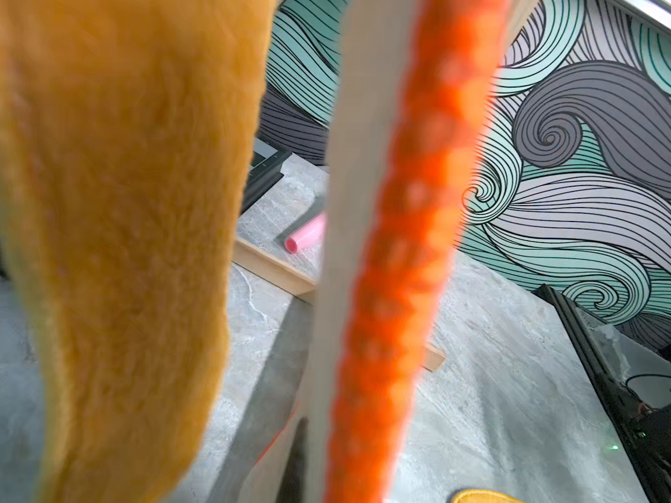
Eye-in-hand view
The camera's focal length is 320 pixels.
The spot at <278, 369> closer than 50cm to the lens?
Yep.
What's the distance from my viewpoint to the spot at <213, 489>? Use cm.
~20.5cm.
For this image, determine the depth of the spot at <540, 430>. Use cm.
~38.2cm.
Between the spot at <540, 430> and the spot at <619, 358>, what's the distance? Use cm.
~33.3cm.
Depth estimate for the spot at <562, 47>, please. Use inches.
~20.1in.
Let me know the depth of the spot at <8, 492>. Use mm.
~164mm.
